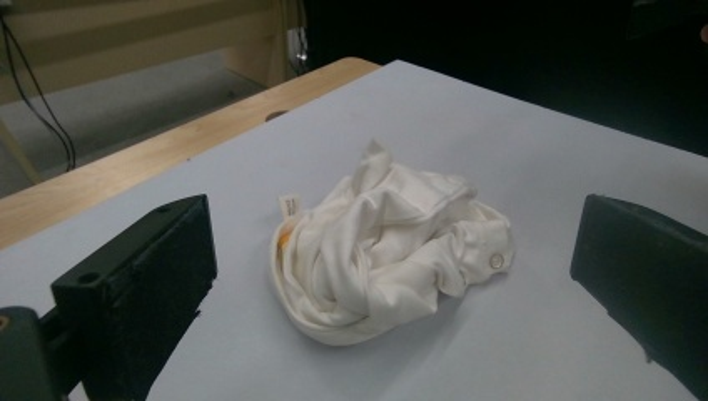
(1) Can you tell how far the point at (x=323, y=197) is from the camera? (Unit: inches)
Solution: 13.7 in.
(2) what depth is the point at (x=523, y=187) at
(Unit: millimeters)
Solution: 371 mm.
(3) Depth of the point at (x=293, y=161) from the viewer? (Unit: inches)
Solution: 15.4 in.
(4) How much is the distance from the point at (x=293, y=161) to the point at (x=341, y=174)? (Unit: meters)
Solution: 0.057 m.
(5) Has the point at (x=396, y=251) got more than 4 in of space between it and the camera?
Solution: Yes.
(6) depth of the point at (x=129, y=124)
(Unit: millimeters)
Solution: 1697 mm.
